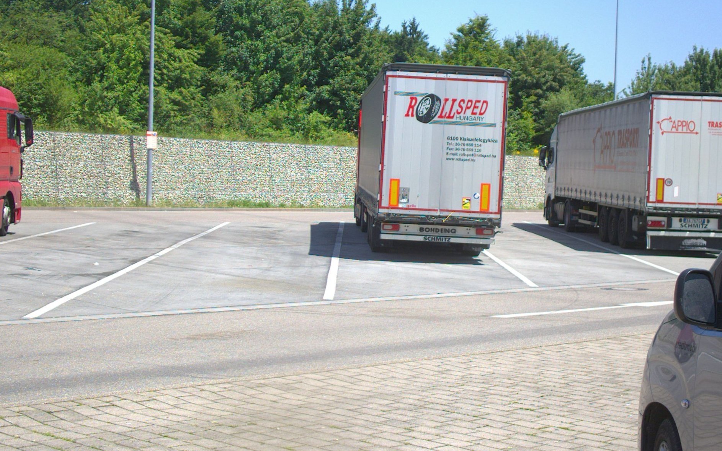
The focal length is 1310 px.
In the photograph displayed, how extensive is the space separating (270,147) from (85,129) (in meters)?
7.94

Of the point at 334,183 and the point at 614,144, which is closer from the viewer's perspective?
the point at 614,144

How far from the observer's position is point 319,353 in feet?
40.3

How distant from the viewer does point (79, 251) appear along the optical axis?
2581 centimetres

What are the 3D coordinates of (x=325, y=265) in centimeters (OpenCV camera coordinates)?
(-66, 76, 2491)

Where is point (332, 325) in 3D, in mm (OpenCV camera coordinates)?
(-328, 1144, 15043)

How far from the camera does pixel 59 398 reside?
30.4 feet

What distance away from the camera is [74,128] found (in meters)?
47.9

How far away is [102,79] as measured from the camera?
5203 cm

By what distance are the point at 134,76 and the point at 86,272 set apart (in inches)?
1213

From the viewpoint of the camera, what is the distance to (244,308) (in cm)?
1756

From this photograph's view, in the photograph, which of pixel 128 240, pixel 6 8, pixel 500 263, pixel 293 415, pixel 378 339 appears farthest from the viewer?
pixel 6 8

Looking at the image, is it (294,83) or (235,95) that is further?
(294,83)

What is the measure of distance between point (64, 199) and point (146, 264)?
75.5 ft

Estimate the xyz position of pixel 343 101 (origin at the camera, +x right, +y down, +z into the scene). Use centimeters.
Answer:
(-77, -555, 5885)

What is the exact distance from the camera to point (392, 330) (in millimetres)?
14712

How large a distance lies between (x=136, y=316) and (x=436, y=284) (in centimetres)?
741

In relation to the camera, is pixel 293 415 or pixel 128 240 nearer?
pixel 293 415

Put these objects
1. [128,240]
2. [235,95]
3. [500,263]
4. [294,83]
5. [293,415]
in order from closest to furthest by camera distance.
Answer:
[293,415]
[500,263]
[128,240]
[235,95]
[294,83]

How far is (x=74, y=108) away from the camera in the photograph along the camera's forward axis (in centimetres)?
4883

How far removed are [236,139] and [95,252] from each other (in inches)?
1044

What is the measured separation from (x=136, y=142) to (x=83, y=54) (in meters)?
6.45

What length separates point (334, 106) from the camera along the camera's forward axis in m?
59.6
